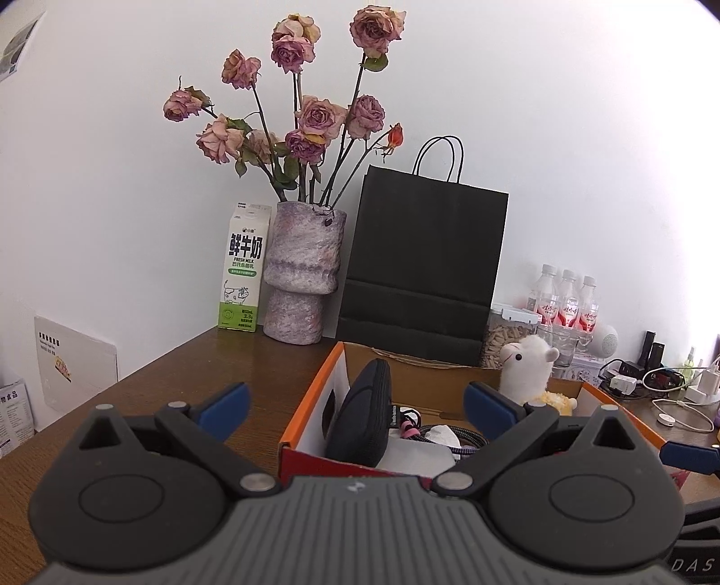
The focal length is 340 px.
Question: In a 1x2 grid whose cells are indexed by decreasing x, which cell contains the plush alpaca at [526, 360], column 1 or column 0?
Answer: column 0

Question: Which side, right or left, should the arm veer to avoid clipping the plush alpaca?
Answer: left

